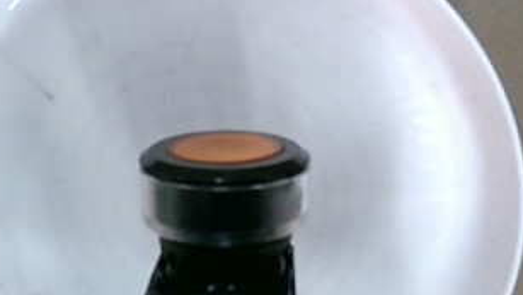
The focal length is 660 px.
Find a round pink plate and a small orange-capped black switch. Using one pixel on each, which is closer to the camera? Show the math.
Round pink plate: pixel (36, 138), depth ≈ 20.1 cm
Small orange-capped black switch: pixel (224, 224), depth ≈ 12.3 cm
Compare the depths: 12.3 < 20.1
Closer: small orange-capped black switch
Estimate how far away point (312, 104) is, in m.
0.195
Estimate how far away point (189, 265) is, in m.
0.128
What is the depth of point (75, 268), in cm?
21.3
